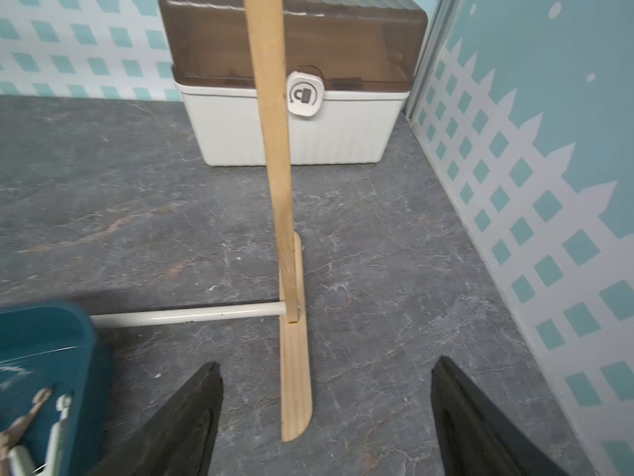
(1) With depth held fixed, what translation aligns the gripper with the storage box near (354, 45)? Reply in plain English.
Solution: The in-plane displacement between the gripper axis and the storage box near (354, 45) amounts to 36 mm right and 133 mm up.
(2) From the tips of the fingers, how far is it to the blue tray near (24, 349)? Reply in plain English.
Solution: The straight-line distance between the gripper tips and the blue tray near (24, 349) is 340 mm.
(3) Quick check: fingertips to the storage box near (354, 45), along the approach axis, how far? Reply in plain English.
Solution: Depth-wise, along the approach, the storage box near (354, 45) lies in front of the fingers by 338 mm.
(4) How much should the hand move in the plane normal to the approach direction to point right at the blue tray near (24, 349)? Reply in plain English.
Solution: In the gripper frame, pointing the fingers straight at the blue tray near (24, 349) calls for a shift of 293 mm left and 125 mm down.
